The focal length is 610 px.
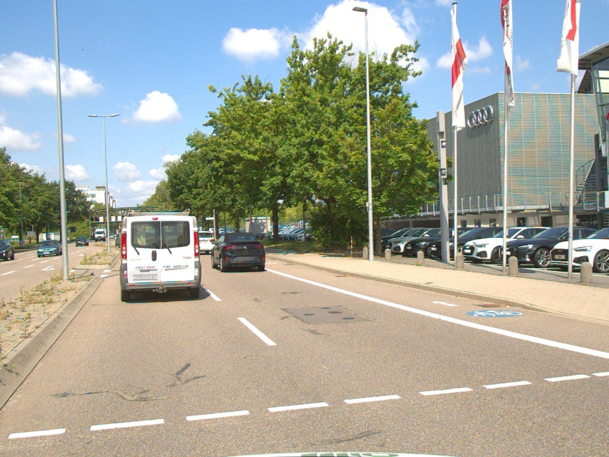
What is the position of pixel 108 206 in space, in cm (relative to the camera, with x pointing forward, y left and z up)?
(4833, 1530, 163)

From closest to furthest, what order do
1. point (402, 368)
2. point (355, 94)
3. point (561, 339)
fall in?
point (402, 368) < point (561, 339) < point (355, 94)

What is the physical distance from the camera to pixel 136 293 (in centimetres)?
1425

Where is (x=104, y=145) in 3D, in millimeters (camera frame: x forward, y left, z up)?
(48239, 15563, 6159)

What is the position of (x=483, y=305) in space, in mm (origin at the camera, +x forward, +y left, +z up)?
(12268, -3596, -1477)

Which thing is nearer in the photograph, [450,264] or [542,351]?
[542,351]

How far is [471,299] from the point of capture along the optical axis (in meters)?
13.5

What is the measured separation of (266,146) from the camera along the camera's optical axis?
33.5 metres

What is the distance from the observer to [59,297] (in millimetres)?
14346

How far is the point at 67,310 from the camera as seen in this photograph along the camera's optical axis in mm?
12000

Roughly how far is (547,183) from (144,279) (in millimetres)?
45558

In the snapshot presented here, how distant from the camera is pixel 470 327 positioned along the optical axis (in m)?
9.58

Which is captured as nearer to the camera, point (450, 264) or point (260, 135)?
point (450, 264)

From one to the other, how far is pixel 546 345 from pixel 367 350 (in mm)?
2322

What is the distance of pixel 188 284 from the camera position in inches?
548

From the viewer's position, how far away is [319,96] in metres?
36.8

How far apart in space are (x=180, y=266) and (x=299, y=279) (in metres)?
7.03

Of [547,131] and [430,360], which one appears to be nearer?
[430,360]

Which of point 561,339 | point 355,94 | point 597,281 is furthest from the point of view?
point 355,94

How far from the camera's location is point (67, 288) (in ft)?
53.3

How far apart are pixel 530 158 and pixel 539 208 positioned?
4168 mm

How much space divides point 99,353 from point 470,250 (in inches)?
721

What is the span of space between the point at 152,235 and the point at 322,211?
76.4ft
